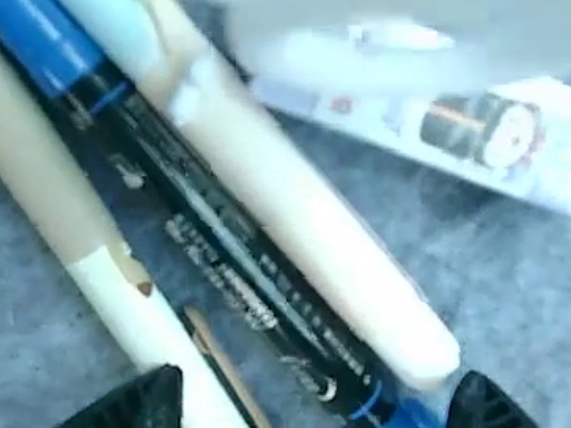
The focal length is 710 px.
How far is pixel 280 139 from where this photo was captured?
0.11 m

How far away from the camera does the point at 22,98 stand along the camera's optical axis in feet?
0.34

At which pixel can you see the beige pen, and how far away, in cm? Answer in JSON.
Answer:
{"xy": [22, 173], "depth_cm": 10.6}

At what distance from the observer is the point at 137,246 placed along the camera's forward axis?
11.7 cm

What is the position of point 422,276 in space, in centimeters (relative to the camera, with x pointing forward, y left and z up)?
(12.3, -2.3, -1.1)

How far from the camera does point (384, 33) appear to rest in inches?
3.94

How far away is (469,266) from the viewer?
0.12 metres

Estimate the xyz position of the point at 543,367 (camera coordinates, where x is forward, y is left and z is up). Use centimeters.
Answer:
(13.0, -4.6, -2.8)

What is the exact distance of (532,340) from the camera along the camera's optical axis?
0.13 meters

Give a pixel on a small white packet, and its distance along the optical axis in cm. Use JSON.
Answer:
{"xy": [494, 132], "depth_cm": 10.4}

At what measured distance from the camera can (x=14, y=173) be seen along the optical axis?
0.11 m

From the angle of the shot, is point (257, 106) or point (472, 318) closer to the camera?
point (257, 106)

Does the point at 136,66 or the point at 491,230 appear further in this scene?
the point at 491,230

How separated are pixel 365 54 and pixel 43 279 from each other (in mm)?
64

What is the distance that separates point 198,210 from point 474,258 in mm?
48

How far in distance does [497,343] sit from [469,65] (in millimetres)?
52

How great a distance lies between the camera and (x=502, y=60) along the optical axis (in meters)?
0.10
